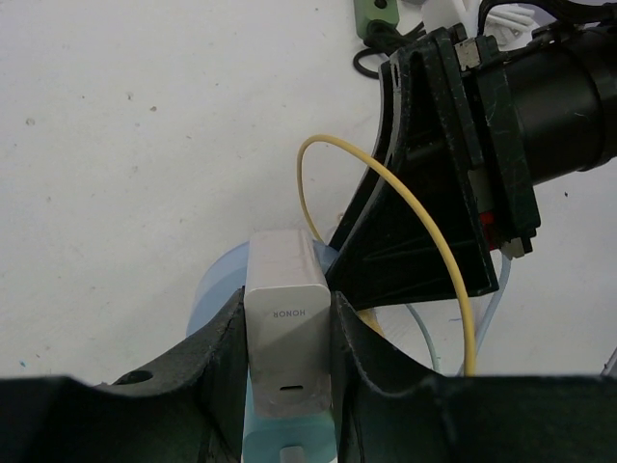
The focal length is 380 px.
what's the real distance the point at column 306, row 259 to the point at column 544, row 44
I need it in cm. Looks like 13.6cm.
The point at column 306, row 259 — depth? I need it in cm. I'd say 14.1cm.
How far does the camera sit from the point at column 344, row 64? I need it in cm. I'd estimate 44.5cm.
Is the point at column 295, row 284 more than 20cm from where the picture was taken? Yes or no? no
